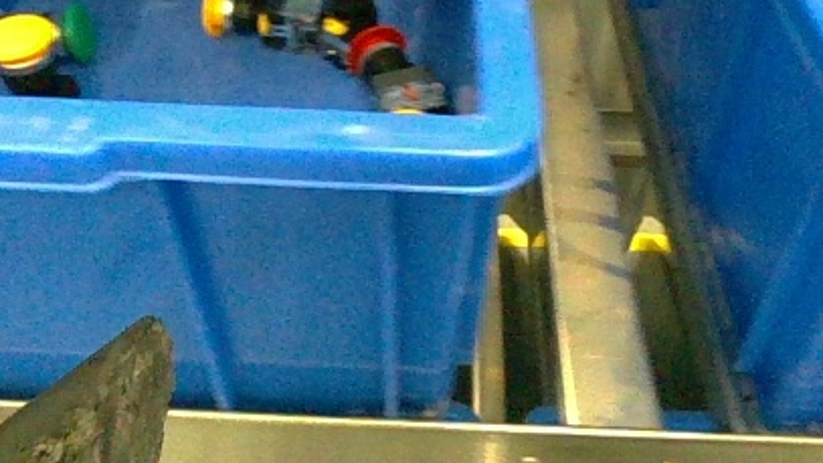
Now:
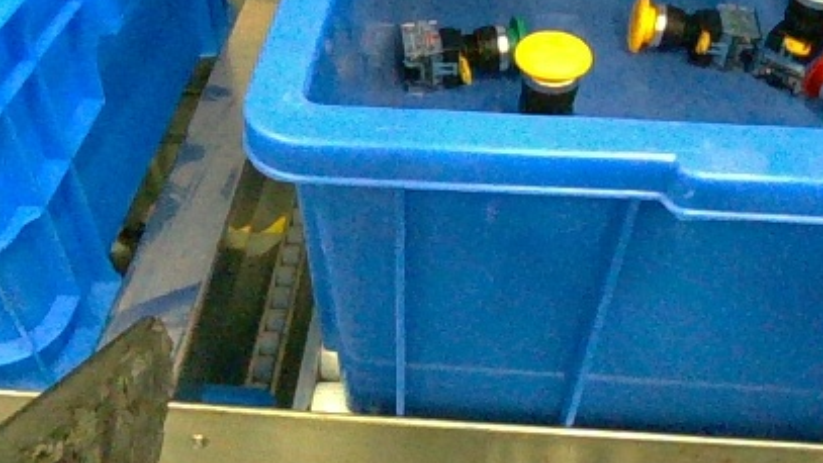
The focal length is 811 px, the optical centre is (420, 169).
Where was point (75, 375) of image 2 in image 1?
on the gripper
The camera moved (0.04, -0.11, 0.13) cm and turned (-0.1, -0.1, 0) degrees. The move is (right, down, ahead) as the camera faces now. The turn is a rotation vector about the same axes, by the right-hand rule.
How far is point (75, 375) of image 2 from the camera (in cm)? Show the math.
In image 1: it moves with the camera, so can't triangulate
Depth by eye ≈ 8.2 cm
